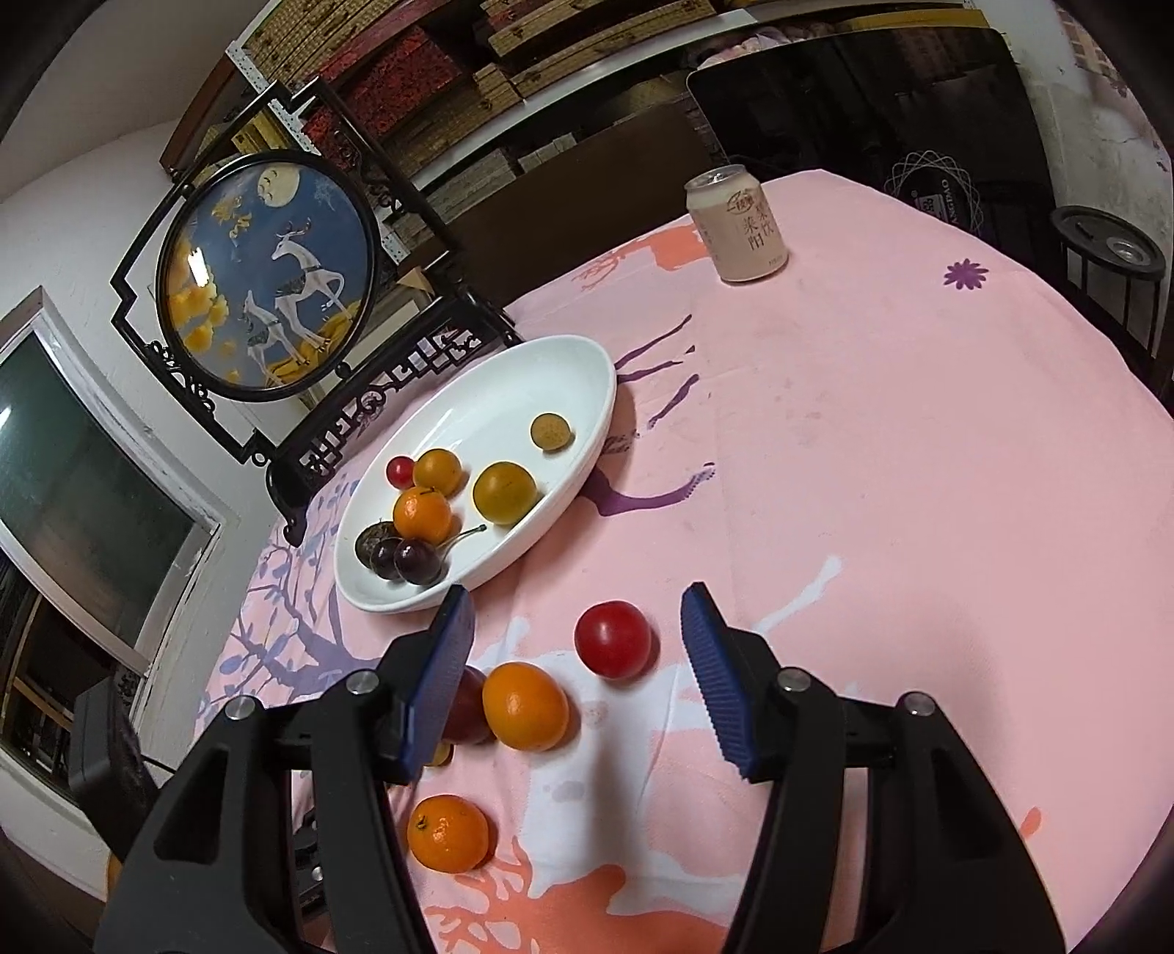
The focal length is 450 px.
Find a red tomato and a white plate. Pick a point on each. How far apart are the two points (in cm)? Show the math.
Red tomato: pixel (613, 637), depth ≈ 16.7 cm
White plate: pixel (483, 412), depth ≈ 39.5 cm
Difference across the image ≈ 15.7 cm
Depth difference = 39.5 - 16.7 = 22.8 cm
Distance = sqrt(difference across the image^2 + depth difference^2) = sqrt(15.7^2 + 22.8^2) = 27.7 cm
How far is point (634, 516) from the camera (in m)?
0.23
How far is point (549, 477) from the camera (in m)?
0.28
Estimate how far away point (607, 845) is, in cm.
12.6
